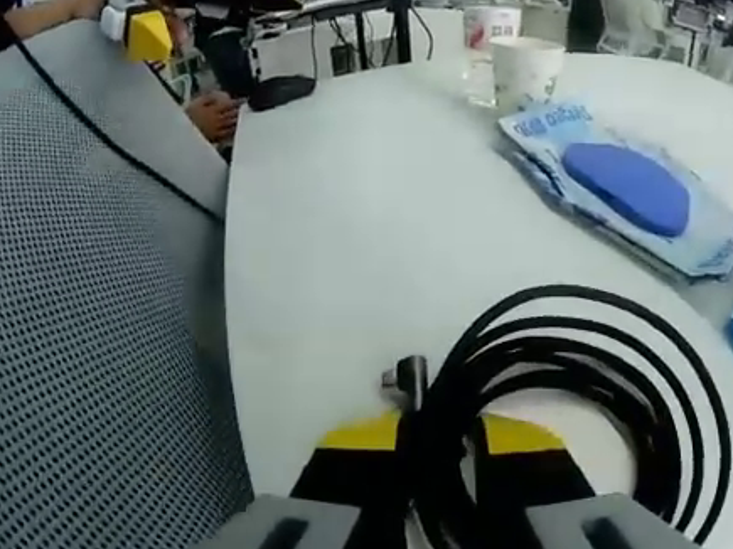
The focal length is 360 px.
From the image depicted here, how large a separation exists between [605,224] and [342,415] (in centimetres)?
17.4

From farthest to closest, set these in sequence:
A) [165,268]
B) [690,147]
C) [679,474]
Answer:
[690,147]
[165,268]
[679,474]

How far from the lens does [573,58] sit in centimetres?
53.1

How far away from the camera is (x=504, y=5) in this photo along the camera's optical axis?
0.849 feet

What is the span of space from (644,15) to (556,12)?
177.9 centimetres

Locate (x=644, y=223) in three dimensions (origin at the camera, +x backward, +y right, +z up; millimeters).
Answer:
(-166, 167, 31)

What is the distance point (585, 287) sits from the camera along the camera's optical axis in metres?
0.15

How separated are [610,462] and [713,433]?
53mm

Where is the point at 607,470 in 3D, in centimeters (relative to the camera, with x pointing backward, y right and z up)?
(-9.1, 8.1, -7.3)

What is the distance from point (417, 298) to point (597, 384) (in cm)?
9.1

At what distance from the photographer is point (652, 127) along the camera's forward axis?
0.28m

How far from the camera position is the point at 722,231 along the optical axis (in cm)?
14.1

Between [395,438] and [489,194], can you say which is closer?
[395,438]

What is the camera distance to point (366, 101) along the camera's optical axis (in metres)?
0.40

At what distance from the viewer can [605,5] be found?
5.734 feet

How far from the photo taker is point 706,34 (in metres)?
1.47

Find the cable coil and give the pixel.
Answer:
[595, 405]

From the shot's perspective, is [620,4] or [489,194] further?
[620,4]
